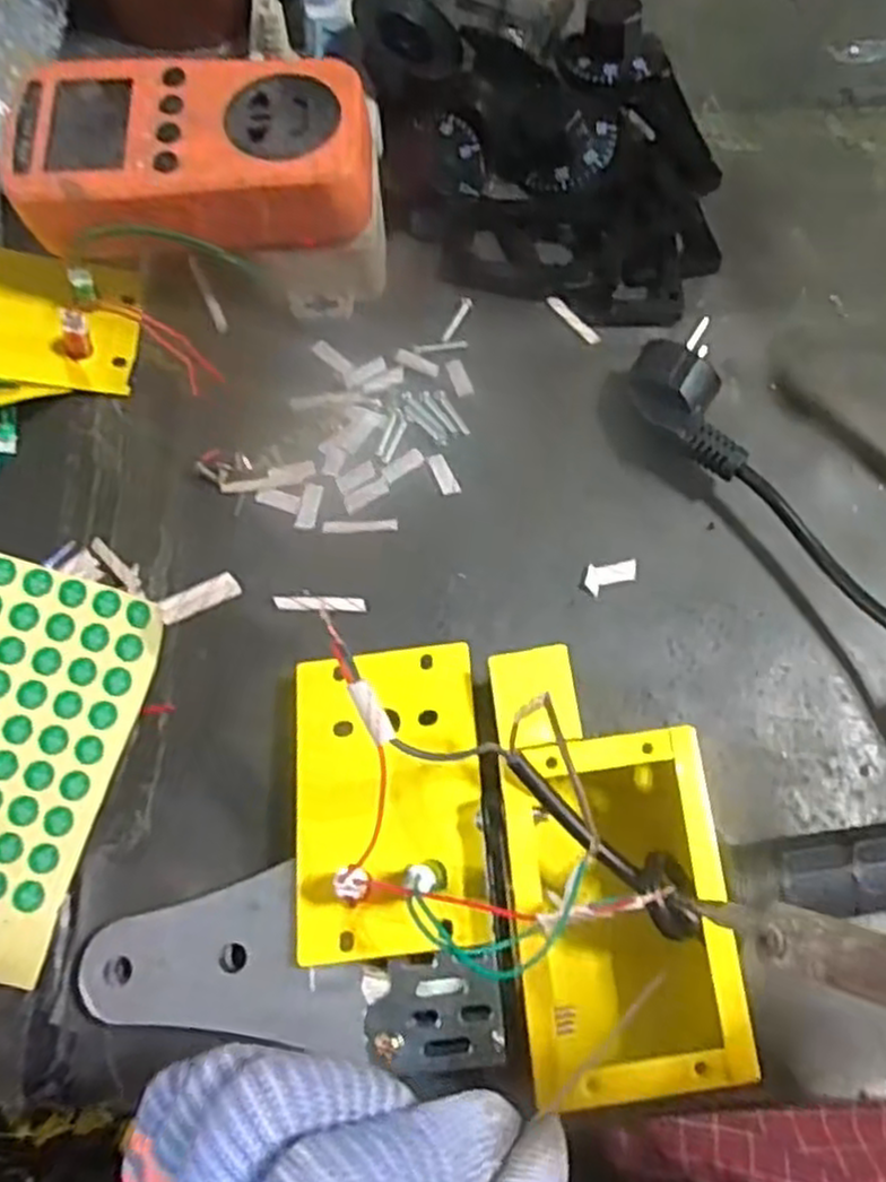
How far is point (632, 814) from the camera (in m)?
0.23
